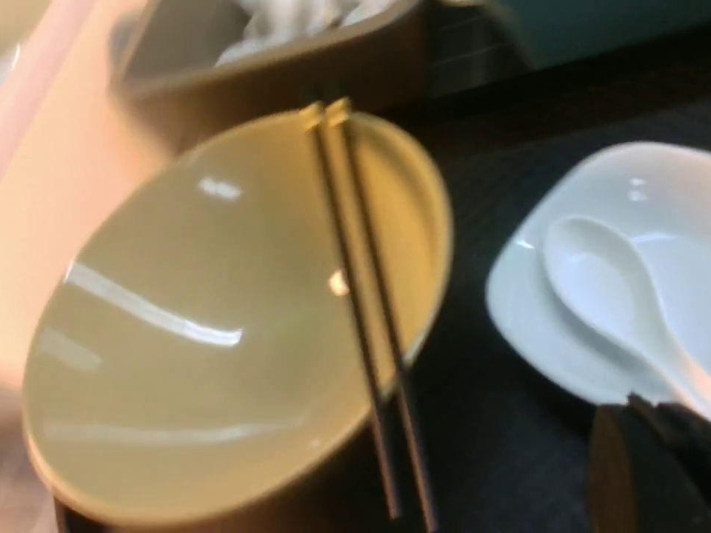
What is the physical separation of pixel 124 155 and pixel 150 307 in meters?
0.147

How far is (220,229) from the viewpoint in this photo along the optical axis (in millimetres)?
400

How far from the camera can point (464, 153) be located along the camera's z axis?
0.413 meters

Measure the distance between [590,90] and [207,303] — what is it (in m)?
0.259

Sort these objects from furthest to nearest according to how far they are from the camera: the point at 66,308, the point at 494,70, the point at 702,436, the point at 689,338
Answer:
the point at 494,70
the point at 66,308
the point at 689,338
the point at 702,436

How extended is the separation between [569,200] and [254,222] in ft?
0.589

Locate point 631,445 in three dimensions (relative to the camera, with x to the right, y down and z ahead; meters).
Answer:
(0.038, 0.025, 0.091)

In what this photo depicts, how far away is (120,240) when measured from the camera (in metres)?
0.390

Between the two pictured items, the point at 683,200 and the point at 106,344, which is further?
the point at 106,344

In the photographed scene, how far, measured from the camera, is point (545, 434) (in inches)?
11.48

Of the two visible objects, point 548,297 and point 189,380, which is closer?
point 548,297

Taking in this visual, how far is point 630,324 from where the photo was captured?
296 mm

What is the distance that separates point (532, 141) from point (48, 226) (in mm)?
292

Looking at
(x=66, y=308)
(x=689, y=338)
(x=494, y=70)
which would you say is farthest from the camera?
(x=494, y=70)

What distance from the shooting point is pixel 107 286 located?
38.3 centimetres

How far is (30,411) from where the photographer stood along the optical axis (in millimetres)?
319

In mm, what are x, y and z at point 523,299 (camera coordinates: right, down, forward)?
(79, 16, 312)

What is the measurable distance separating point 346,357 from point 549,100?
19.9 centimetres

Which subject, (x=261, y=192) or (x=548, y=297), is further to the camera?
(x=261, y=192)

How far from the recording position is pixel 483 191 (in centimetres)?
38.8

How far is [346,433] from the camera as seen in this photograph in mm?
245

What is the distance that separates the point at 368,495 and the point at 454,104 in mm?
249

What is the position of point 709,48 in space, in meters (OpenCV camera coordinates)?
(0.195, -0.120, 0.362)
